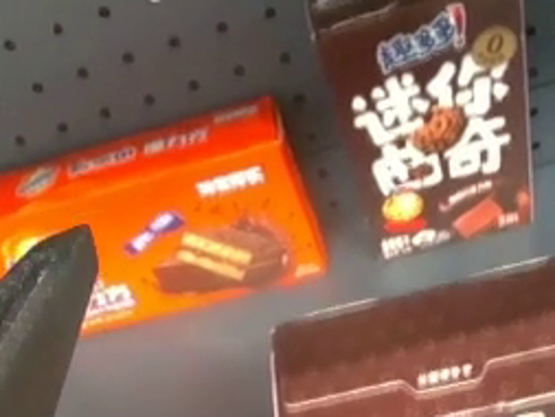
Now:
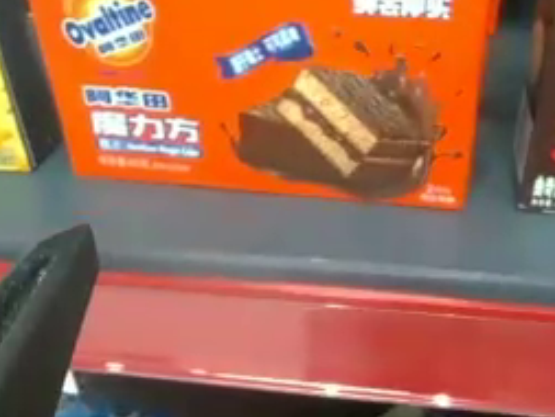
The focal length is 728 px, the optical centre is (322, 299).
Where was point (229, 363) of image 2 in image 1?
out of view
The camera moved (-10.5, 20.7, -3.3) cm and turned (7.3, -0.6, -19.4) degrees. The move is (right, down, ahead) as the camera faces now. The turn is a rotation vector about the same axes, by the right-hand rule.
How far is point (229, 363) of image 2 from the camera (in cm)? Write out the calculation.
In image 1: out of view, so can't triangulate
Estimated depth ~ 27.6 cm
